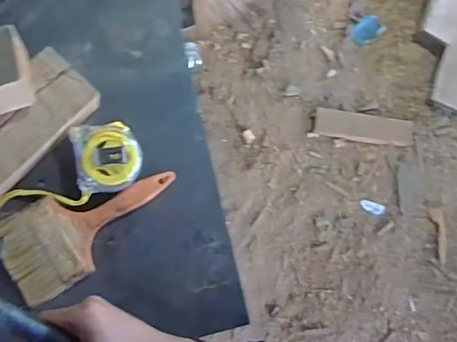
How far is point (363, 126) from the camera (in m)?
1.399
